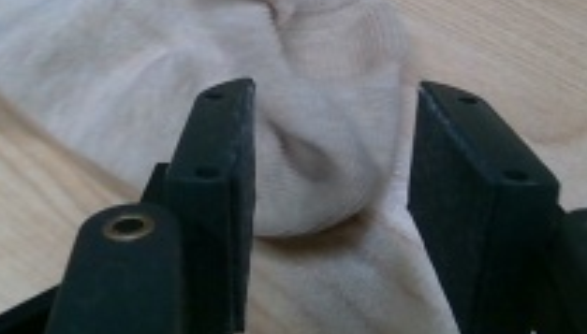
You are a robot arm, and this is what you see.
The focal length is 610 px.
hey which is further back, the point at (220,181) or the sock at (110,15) sock at (110,15)
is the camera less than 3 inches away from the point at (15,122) no
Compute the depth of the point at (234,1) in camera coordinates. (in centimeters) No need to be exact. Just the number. 14
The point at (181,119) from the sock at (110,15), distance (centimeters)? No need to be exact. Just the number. 4
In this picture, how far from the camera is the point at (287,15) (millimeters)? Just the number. 136
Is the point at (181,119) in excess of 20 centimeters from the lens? no
